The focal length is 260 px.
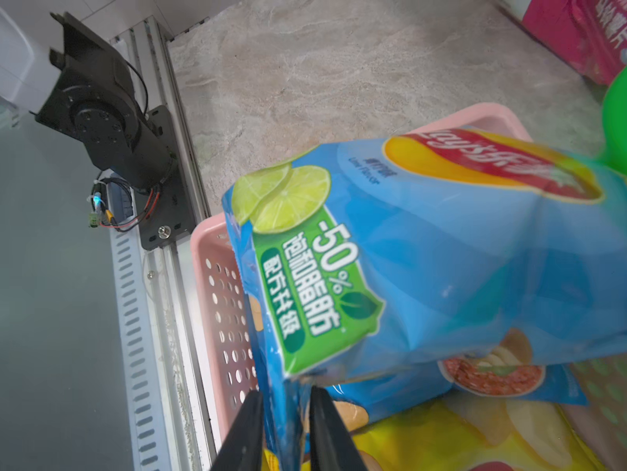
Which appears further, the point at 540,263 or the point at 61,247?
the point at 61,247

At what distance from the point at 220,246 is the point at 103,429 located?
23.3cm

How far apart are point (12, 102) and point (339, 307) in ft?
0.952

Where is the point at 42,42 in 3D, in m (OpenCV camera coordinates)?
(-0.204, -0.135, 0.185)

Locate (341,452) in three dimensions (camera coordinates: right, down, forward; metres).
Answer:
(0.006, 0.048, 0.061)

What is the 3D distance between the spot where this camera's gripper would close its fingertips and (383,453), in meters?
0.118

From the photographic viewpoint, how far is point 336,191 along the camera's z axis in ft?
0.325

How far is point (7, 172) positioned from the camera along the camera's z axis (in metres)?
0.419

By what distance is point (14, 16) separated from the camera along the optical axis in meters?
0.170

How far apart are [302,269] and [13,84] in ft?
0.883

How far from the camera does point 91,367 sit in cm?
27.7

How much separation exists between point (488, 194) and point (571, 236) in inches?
1.00

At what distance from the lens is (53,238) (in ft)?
1.149

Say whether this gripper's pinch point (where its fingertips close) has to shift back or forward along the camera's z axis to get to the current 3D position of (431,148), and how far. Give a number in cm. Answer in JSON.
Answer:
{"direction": "forward", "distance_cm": 1.8}

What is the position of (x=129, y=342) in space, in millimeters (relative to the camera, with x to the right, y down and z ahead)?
(-214, 116, 280)

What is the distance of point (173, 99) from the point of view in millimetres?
393

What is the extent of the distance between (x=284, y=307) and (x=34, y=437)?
0.412 metres

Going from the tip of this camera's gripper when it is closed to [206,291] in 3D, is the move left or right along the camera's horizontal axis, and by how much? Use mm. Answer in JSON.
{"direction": "left", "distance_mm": 77}

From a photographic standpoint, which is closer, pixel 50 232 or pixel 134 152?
pixel 134 152

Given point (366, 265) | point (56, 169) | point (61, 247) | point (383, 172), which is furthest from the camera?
point (56, 169)

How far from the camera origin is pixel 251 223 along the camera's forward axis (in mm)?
103

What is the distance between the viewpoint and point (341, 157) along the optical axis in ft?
0.375

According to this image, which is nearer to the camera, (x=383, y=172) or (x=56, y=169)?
(x=383, y=172)

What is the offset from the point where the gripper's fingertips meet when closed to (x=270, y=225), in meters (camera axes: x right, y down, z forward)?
(-0.007, -0.058, 0.006)

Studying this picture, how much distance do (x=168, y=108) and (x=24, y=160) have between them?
11.71 inches

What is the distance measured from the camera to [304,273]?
0.083 metres

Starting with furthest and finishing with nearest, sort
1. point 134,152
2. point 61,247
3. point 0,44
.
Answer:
point 61,247 > point 134,152 > point 0,44
